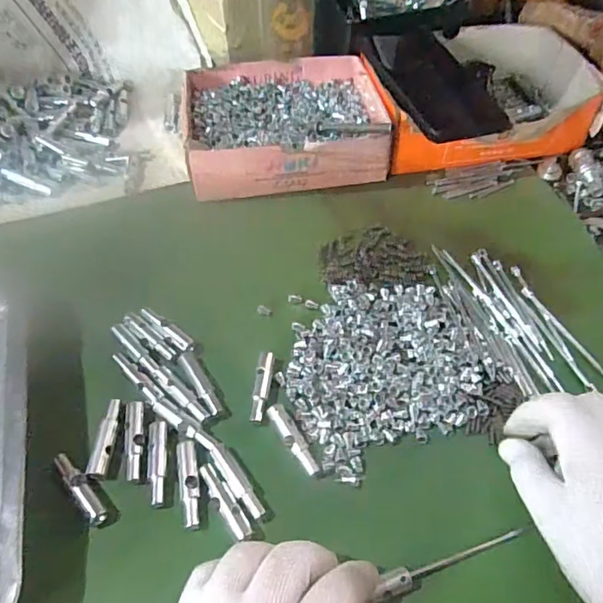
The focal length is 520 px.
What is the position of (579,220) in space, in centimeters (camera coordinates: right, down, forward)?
(23.6, -6.9, 44.1)

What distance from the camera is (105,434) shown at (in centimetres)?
32.7

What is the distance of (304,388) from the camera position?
0.350 metres

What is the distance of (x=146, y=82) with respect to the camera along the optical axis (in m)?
0.571

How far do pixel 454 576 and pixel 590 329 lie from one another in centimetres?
19.6

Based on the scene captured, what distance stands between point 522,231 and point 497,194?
4.9cm

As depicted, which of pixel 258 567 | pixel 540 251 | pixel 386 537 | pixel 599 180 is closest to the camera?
pixel 258 567

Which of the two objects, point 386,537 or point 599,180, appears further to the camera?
point 599,180

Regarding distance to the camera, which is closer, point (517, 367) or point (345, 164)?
point (517, 367)

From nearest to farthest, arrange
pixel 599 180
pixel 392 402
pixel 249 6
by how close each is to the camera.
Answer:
pixel 392 402, pixel 599 180, pixel 249 6

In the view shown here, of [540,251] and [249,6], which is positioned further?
[249,6]

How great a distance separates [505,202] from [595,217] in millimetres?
79

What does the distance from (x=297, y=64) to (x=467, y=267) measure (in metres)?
0.275

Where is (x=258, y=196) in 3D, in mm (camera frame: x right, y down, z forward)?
(-38, -93, 460)

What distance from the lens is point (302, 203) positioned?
456mm

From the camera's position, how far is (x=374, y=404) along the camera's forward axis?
1.121 ft

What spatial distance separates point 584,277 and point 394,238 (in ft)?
0.484

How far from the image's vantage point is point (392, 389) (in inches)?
13.67

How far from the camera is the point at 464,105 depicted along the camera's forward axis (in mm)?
589

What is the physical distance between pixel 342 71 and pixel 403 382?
33.4 cm

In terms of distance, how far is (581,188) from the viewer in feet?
1.536

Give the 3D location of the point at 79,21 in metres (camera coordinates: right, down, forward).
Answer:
(-0.233, -0.295, 0.545)

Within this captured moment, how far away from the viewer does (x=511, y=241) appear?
42.6cm
